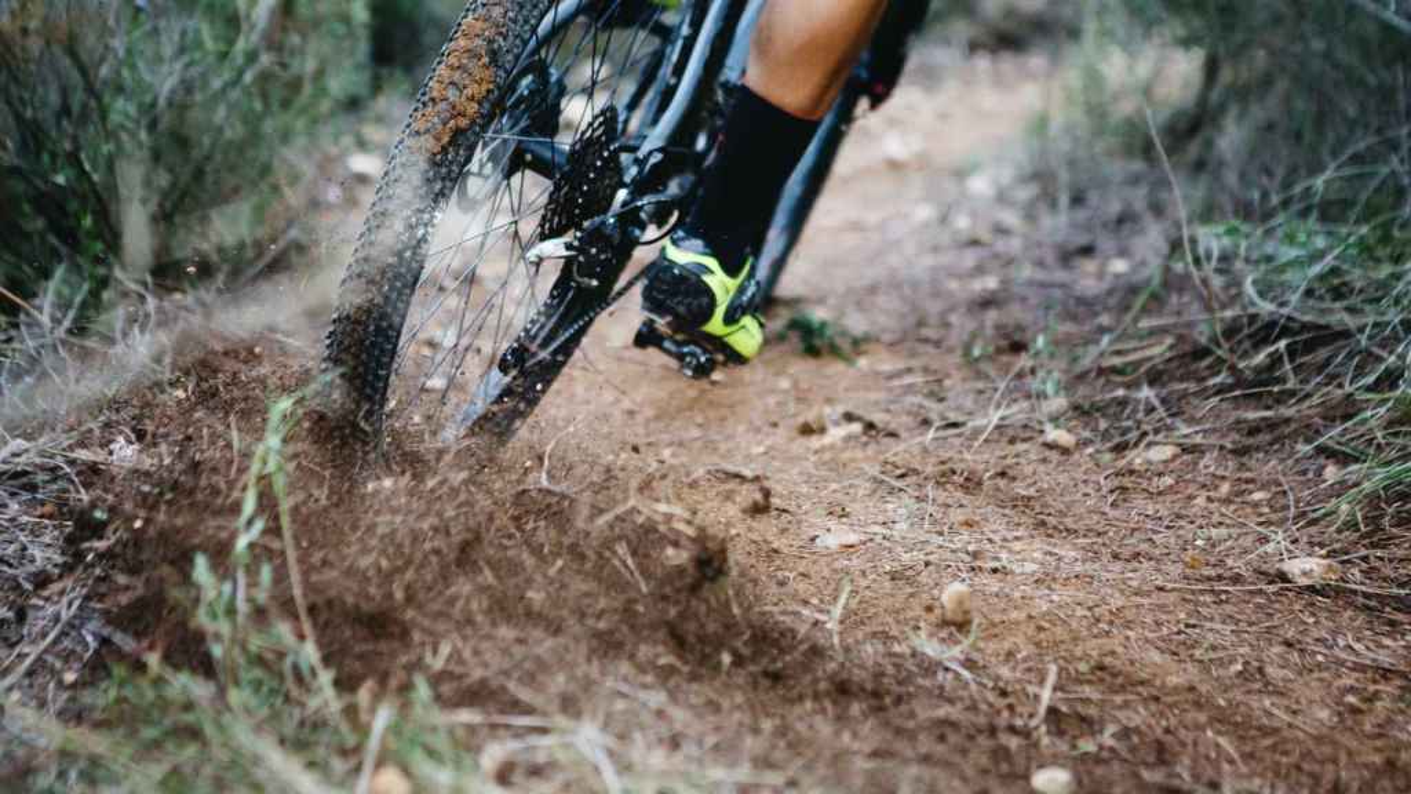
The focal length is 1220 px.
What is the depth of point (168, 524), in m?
0.960
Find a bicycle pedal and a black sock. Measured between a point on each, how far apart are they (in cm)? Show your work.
Bicycle pedal: pixel (680, 348), depth ≈ 129.7 cm
Black sock: pixel (747, 177), depth ≈ 121.0 cm
Difference across the image ≈ 18.0 cm
Depth difference = 129.7 − 121.0 = 8.7 cm
Distance = √(difference across the image² + depth difference²) = √(18.0² + 8.7²) = 20.0 cm
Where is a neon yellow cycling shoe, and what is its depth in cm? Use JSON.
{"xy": [706, 298], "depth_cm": 122.1}
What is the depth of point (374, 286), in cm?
103.7
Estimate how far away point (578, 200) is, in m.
1.169
